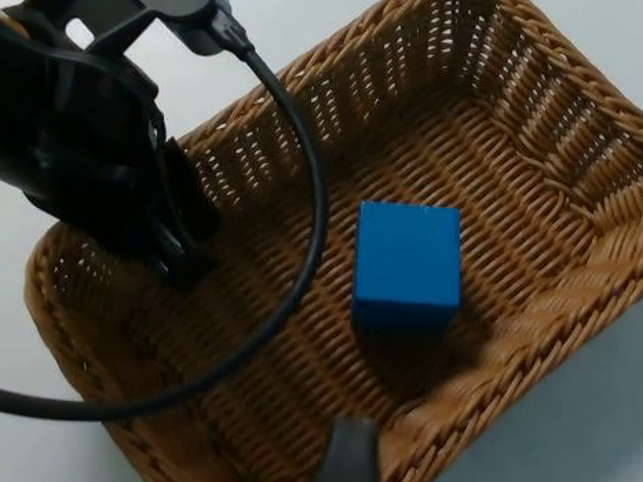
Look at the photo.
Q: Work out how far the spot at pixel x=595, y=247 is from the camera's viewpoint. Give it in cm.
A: 46.2
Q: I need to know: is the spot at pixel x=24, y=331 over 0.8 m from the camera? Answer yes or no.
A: no
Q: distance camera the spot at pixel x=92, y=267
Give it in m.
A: 0.417
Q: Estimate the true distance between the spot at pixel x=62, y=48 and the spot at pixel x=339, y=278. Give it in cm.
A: 19.8
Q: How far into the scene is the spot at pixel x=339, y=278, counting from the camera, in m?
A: 0.453
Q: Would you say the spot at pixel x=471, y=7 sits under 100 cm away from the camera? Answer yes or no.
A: yes
